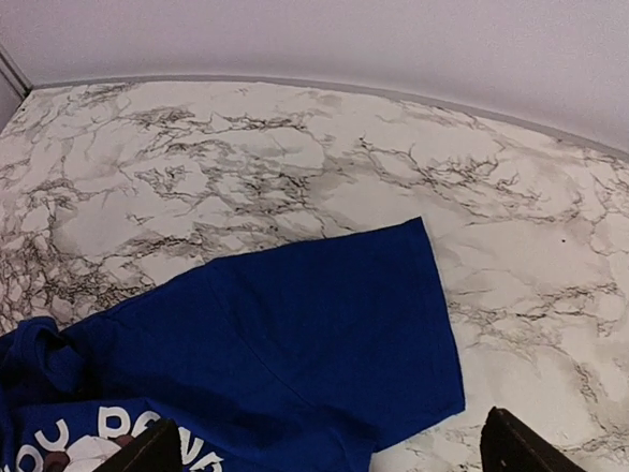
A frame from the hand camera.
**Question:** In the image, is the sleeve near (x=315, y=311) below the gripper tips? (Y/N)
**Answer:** N.

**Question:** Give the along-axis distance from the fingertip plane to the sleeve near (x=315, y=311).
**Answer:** That'd be 7.3 in.

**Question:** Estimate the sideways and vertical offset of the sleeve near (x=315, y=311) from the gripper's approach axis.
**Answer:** The gripper should go 0.4 in to the left and 3.3 in down.

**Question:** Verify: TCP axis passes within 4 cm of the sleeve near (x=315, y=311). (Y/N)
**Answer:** N.

